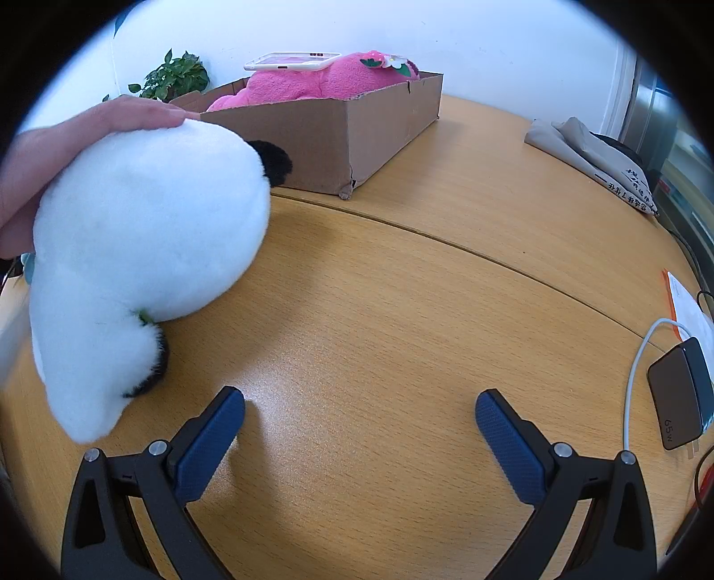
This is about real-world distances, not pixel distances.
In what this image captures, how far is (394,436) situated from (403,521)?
0.124ft

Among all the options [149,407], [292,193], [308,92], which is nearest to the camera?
[149,407]

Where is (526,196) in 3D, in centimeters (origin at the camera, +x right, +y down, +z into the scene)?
(17.3, -11.6, 22.9)

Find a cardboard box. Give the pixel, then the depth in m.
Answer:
[339,129], 0.158 m

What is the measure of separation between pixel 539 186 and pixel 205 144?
0.331 m

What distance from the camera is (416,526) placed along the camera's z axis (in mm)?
82

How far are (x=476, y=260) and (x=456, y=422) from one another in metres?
0.107

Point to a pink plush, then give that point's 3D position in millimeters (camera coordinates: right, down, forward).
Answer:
(312,84), at (-59, -284, 258)

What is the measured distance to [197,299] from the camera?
4.57 inches

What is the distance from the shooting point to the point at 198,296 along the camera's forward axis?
115mm

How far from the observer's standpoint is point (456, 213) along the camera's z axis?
0.198 m

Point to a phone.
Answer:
(292, 62)

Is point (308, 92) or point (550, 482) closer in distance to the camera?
point (550, 482)

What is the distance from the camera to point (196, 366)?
122mm

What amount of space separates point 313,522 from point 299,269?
0.134 m

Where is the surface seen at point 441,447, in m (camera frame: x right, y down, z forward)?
(0.034, 0.058, 0.102)

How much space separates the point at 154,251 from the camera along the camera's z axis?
8.5cm

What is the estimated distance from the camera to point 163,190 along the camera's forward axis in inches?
3.20

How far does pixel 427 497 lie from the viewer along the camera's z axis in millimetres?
89

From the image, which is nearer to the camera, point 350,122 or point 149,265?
point 149,265
